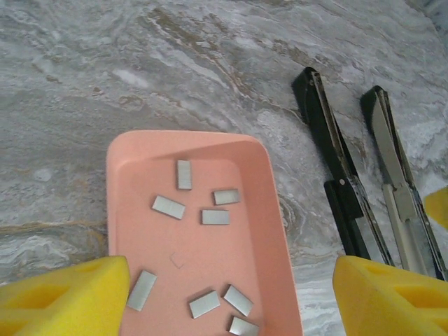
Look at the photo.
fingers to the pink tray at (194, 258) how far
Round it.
About 14 centimetres.
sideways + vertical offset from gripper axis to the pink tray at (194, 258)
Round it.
3 centimetres to the left, then 9 centimetres down.
